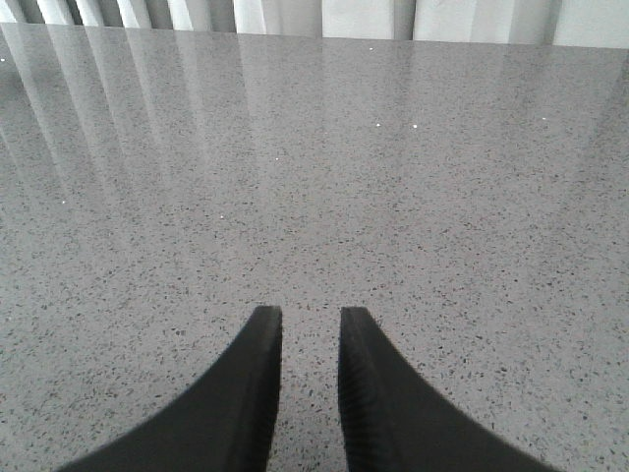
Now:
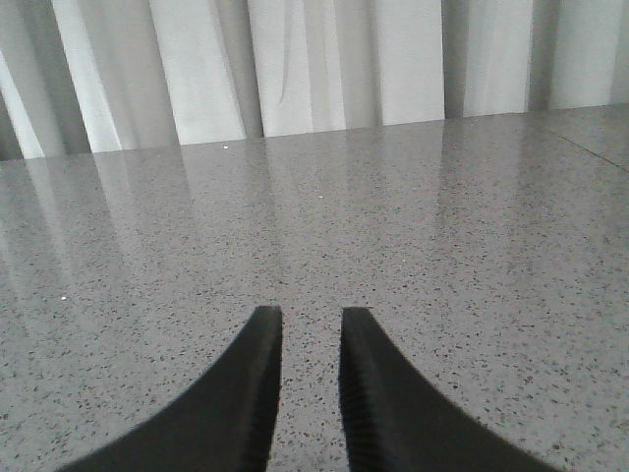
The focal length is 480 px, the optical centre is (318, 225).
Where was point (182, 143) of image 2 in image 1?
[325, 34]
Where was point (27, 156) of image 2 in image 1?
[176, 27]
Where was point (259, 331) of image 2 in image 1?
on the gripper
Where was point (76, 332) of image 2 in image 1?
[234, 257]
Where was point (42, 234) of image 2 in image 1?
[198, 134]
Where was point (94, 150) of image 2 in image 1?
[239, 31]
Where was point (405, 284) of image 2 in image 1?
[549, 279]
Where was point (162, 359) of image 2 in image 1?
[308, 306]
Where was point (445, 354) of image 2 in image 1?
[580, 374]
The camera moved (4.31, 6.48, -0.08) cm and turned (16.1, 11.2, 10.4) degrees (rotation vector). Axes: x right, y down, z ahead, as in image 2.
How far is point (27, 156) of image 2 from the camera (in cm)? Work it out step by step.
Match in image 1: (176, 27)
Lens distortion: small
With the camera's turn undone = (176, 27) rotated by (-16.1, -11.2, -10.4) degrees = (57, 199)
Shift in y = 199 - 156 = 43 px
Pixels from centre = 199 - 225 = -26 px
Depth = (focal length * move down - pixels from centre * move ahead) / shift = (480 * 6.48 - (-26) * (-0.08)) / 43 = (3110.4 - 2.08) / 43 = 3108.32 / 43 = 72.3 cm
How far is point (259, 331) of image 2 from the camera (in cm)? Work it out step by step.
Match in image 1: it moves with the camera, so can't triangulate
Depth: about 10.2 cm
